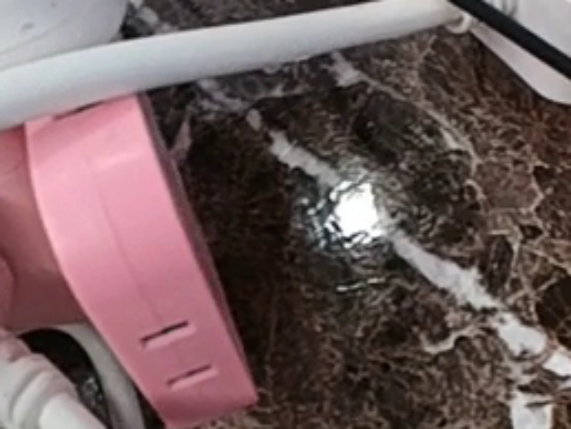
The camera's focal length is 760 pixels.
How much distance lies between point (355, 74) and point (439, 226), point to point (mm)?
45

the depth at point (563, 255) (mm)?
157

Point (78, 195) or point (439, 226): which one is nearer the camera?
point (78, 195)

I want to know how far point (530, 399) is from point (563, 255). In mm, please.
32

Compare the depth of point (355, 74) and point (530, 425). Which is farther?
point (355, 74)

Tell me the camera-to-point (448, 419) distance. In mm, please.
150

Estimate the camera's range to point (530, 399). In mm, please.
148

